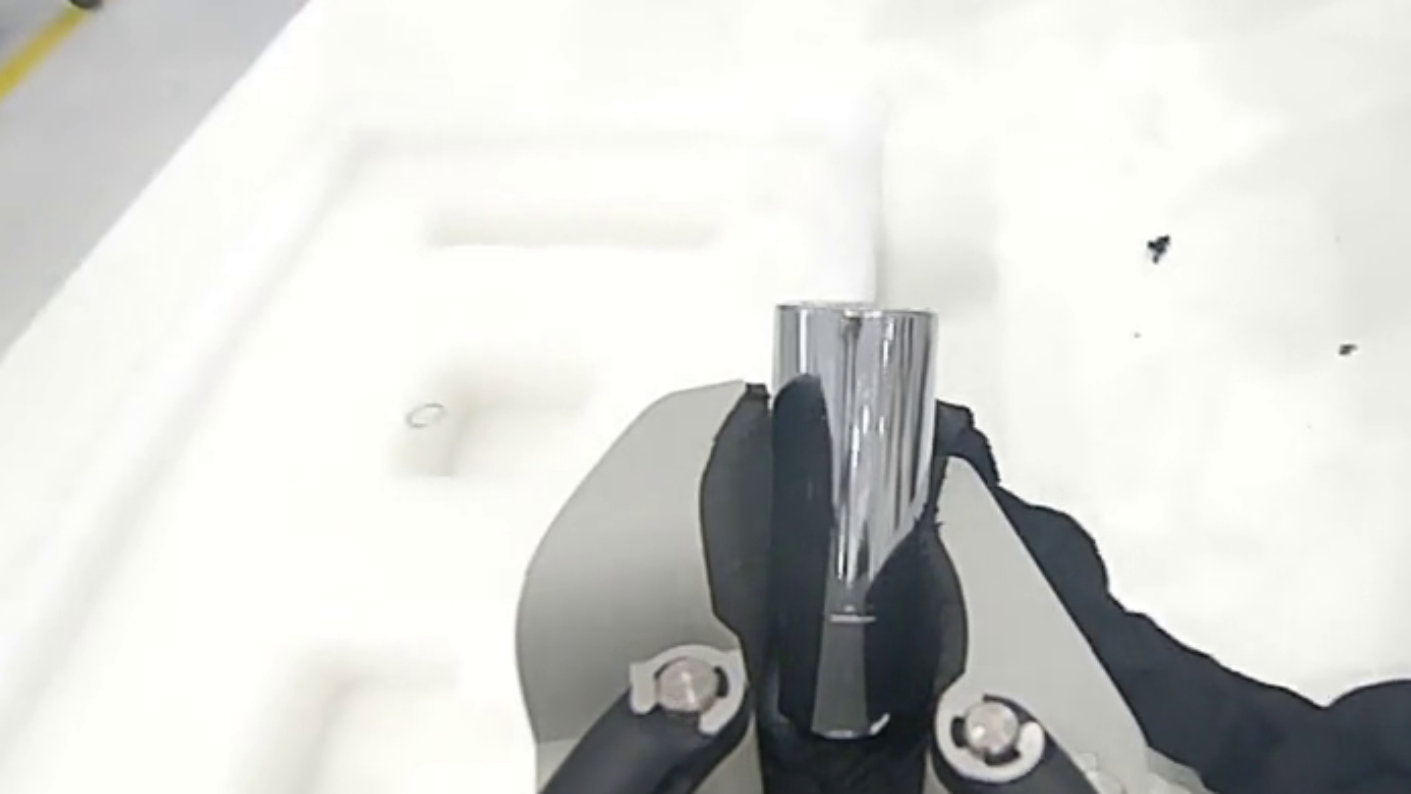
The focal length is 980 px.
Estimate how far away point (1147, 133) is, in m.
0.395
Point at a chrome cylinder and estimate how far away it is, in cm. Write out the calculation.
Location: (848, 369)
Endpoints: (848, 738), (854, 306)
Size in the image = √((854 − 848)² + (738 − 306)²) = 432 px
Real size ≈ 4.9 cm
Distance = focal length × real size / size in the image = 980 × 4.9 / 432 = 11.1 cm
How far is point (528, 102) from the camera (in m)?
0.429
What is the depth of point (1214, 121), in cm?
39.8
